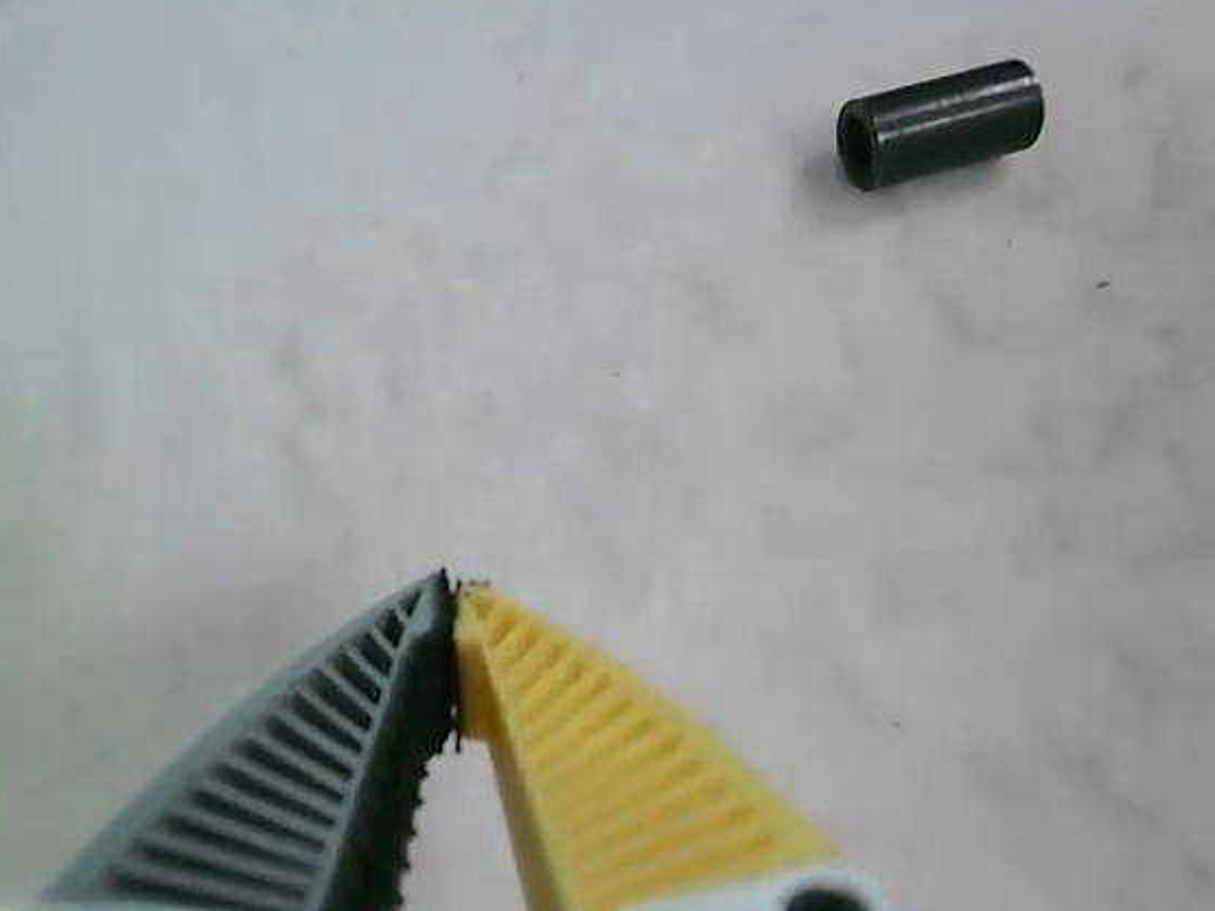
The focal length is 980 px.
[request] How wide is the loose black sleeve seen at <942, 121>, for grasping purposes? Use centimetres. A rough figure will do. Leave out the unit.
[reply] 2
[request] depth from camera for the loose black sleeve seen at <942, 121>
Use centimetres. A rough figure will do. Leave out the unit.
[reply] 19
